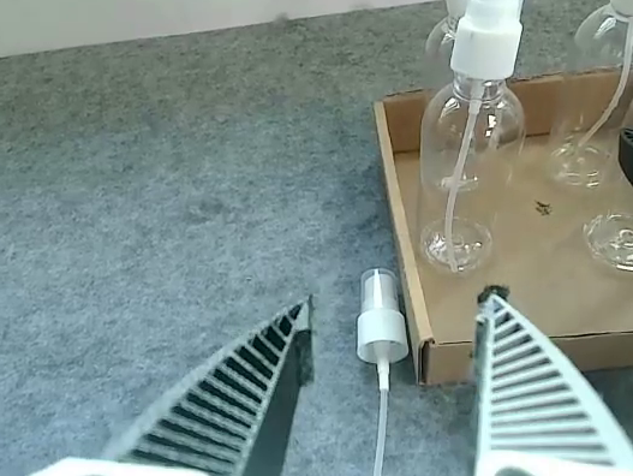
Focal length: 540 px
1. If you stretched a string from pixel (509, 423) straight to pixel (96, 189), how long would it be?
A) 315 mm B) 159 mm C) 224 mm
A)
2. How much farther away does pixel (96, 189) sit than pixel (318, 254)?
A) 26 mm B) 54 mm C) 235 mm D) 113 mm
B)
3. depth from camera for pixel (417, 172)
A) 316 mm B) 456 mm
A)
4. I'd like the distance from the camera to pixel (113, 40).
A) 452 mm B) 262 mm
A)
